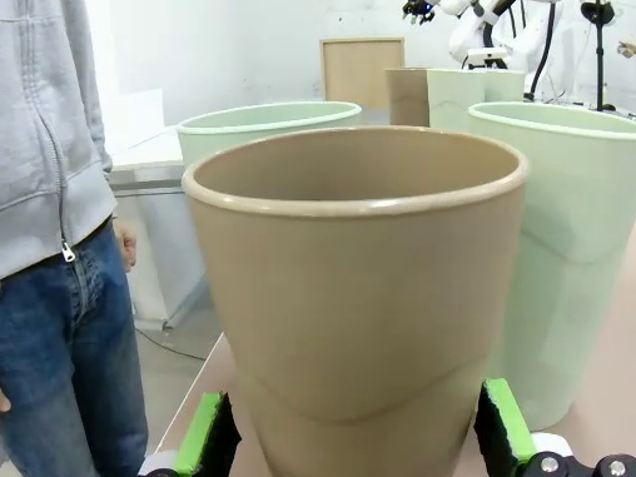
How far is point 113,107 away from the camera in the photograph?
1.140 meters

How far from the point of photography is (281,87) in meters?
3.496

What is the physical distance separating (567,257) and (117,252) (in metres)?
0.582

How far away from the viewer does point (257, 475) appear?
0.205 meters

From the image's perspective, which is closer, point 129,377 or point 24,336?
point 24,336

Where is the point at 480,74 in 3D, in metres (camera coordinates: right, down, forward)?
(0.229, -0.234, 0.589)

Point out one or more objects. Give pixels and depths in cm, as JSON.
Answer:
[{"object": "mint cup", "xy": [565, 242], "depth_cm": 16.1}, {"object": "brown cup", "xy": [358, 331], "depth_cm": 7.8}]

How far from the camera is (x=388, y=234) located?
2.67 inches

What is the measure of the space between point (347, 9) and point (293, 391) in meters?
3.615

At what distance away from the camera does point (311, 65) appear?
3.415 m

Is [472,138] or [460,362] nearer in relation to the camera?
[460,362]

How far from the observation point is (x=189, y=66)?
229.1 centimetres

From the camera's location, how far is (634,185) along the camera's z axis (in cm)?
15.2

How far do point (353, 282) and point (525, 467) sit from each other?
6.2 cm

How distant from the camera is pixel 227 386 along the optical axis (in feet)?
0.888

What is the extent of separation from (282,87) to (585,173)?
357.4 centimetres

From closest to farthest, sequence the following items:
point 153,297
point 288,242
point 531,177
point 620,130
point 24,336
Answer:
point 288,242, point 531,177, point 620,130, point 24,336, point 153,297

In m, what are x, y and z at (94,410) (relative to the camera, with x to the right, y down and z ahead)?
(-0.354, 0.268, 0.621)
